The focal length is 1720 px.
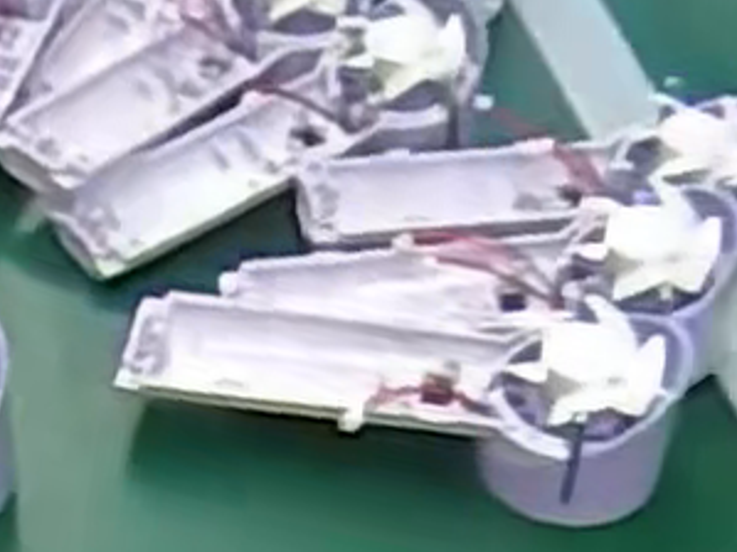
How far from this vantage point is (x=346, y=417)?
20.45 inches

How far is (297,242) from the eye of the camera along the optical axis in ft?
1.941

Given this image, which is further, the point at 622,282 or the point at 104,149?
the point at 104,149

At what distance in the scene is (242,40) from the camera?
677 mm

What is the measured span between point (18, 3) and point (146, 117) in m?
0.080

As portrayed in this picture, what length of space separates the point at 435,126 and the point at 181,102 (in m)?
0.092

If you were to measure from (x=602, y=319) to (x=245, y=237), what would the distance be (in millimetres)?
131

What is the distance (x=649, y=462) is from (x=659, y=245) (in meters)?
0.075

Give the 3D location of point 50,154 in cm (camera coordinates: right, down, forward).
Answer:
(-11.0, -4.2, 60.3)

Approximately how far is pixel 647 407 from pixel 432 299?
8.7 centimetres

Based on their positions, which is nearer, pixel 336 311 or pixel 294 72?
pixel 336 311

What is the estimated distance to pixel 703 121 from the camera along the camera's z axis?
627 millimetres

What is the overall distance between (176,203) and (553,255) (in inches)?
5.45

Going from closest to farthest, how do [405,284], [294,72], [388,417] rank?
[388,417], [405,284], [294,72]

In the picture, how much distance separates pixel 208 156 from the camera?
625 millimetres

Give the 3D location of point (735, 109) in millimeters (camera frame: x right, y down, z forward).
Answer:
(134, -61, 628)

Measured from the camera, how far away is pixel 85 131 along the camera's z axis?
0.628 m

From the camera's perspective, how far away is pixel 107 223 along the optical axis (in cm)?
60.2

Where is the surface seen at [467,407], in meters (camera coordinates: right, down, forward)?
(0.030, 0.041, 0.527)

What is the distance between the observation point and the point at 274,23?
670 millimetres

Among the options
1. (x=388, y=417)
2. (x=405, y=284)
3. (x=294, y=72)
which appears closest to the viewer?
(x=388, y=417)

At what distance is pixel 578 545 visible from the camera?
0.535 metres
